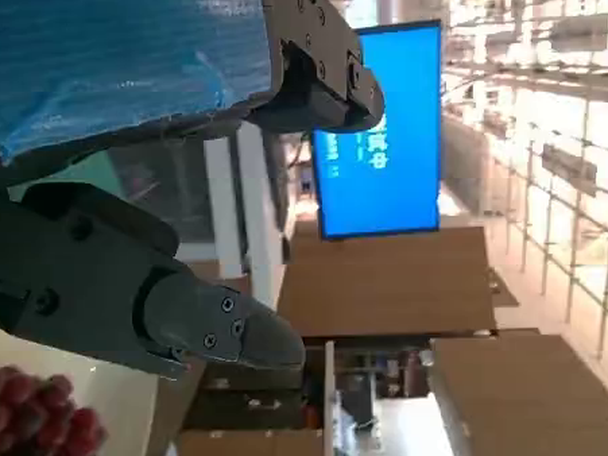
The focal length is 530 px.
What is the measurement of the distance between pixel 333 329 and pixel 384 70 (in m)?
2.713

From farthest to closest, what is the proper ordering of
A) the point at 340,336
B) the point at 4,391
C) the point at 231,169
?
1. the point at 340,336
2. the point at 231,169
3. the point at 4,391

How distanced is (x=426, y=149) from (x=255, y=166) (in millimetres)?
459

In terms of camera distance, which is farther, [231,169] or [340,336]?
[340,336]

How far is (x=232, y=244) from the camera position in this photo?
1.368m

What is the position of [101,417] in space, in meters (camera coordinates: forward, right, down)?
(0.416, -0.161, 0.151)

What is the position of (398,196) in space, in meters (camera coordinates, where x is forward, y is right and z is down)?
(1.467, 0.259, -0.087)

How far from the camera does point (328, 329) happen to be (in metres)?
3.813

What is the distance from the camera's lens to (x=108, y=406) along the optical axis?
0.422 metres

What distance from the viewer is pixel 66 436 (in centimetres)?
32.4

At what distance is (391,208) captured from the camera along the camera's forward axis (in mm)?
1483

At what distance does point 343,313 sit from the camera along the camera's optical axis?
3.851 meters

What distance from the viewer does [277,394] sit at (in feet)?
11.132

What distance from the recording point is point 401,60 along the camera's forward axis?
1.322m

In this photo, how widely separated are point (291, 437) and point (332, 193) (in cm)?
197.1

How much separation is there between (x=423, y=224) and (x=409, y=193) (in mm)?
103

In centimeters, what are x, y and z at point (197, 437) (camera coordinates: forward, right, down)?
(295.5, -60.0, 118.0)

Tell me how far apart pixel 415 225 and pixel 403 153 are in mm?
215

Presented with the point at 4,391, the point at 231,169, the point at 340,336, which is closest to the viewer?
the point at 4,391

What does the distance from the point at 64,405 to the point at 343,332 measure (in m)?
3.540

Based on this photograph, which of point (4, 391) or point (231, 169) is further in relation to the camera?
point (231, 169)

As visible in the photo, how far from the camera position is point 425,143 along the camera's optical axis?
140.3 cm
